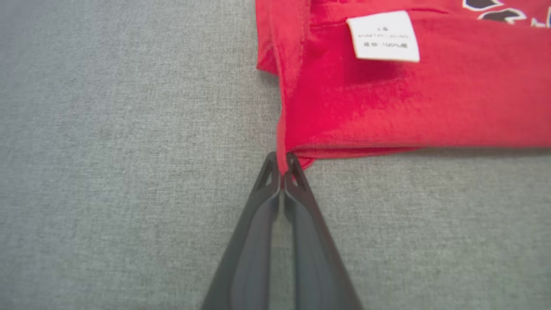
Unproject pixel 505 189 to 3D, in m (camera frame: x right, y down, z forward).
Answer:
(0.109, 0.020, 0.093)

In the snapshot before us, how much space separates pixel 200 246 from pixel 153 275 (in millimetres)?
25

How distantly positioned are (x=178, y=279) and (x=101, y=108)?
0.106 meters

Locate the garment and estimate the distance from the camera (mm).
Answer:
(430, 107), 105 mm

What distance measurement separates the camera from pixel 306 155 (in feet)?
0.339

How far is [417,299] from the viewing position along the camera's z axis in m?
0.086

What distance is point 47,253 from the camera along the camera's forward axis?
9.7cm

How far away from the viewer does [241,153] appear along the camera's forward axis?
0.106 m

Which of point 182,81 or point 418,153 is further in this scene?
point 182,81

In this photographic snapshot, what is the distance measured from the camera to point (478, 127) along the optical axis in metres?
0.101

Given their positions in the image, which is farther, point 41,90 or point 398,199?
point 41,90

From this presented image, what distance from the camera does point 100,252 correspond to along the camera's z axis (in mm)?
96

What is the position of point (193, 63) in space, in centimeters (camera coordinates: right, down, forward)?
(-4.9, -5.1, 12.7)

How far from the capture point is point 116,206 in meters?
0.101

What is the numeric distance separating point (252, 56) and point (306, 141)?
63mm

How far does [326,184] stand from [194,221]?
0.064 meters

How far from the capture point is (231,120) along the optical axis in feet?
0.366
